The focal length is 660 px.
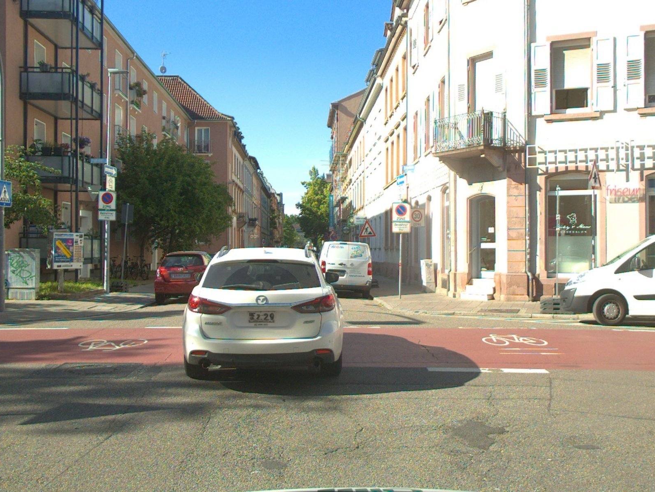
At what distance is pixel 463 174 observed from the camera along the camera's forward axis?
20540 mm

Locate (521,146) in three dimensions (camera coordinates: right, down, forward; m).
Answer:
(5.56, -2.73, 18.89)

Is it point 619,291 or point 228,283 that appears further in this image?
point 619,291

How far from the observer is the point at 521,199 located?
19.0 m

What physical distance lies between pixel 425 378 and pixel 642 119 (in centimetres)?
1355

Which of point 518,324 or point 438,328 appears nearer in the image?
point 438,328

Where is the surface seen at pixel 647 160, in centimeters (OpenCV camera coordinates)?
(868, -221, 1784)

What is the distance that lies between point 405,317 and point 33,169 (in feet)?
39.8

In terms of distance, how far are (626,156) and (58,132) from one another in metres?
21.3

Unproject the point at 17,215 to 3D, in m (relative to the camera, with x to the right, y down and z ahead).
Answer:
(-8.88, -0.84, 19.06)

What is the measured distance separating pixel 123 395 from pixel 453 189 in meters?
15.6

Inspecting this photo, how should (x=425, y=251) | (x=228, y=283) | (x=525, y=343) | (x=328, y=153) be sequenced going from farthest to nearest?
(x=328, y=153) → (x=425, y=251) → (x=525, y=343) → (x=228, y=283)

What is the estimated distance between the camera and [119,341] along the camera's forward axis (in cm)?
1075

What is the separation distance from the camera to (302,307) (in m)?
6.64

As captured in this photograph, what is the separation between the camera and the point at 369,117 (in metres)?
47.4

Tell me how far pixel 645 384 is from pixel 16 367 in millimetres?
7460

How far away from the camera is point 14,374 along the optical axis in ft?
25.6

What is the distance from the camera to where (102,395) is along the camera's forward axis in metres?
6.78

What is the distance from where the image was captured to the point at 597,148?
18.3 m

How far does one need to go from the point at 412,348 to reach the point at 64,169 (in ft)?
58.5

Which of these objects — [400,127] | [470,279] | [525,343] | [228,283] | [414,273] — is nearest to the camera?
[228,283]

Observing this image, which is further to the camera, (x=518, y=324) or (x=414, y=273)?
(x=414, y=273)

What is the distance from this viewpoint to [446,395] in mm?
6941
